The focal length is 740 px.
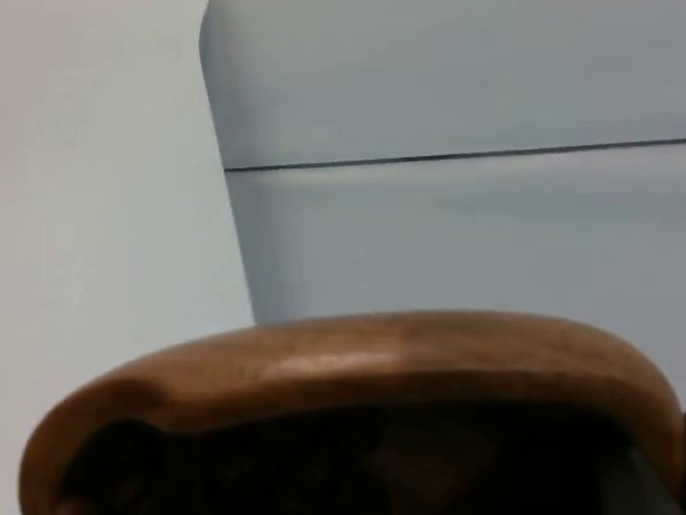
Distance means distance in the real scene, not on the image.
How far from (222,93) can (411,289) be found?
0.640 ft

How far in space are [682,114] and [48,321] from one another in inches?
14.22

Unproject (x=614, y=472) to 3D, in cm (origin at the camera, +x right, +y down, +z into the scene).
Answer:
(3.5, 2.7, 9.5)

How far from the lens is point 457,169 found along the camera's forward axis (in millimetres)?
460

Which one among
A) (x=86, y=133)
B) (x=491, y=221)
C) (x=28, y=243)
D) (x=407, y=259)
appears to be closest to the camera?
(x=28, y=243)

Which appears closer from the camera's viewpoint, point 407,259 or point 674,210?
point 674,210

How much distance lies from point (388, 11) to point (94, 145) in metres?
0.190

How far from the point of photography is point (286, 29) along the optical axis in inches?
19.39

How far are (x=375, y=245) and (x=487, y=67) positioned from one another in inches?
5.63

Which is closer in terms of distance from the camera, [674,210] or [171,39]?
[674,210]

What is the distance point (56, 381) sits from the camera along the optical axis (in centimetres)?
40.8

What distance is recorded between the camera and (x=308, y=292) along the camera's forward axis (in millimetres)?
555

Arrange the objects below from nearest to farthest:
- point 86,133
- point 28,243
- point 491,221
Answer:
point 28,243
point 86,133
point 491,221

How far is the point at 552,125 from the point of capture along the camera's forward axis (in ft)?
1.386

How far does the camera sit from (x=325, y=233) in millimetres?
529

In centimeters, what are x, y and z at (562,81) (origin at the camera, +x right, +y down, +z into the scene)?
(12.1, -9.8, 41.3)

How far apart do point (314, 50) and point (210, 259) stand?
6.15 inches

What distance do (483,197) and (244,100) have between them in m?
0.187

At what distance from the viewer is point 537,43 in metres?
0.412

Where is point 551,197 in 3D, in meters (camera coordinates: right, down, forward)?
(0.123, -0.036, 0.438)

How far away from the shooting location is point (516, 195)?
44.6 cm

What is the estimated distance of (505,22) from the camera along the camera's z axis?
0.416 m
